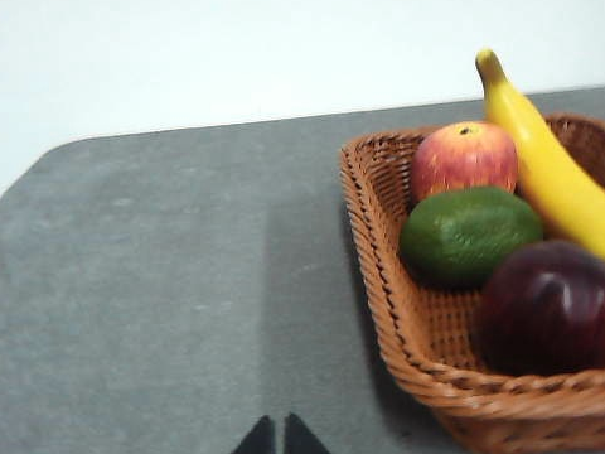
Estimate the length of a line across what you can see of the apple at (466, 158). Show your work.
Actual size ≈ 6.4 cm
Edge pixels: (413, 164), (515, 154)
Apparent size = sqrt((515 - 413)^2 + (164 - 154)^2) = 102 px
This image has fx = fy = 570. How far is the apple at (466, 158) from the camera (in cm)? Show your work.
Distance = focal length * actual size / apparent size = 570 * 6.4 / 102 = 35.8 cm
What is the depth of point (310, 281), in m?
0.386
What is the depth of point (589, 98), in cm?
65.8
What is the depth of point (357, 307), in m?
0.356
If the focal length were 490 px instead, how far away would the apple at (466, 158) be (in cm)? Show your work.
Distance = focal length * actual size / apparent size = 490 * 6.4 / 102 = 30.7 cm
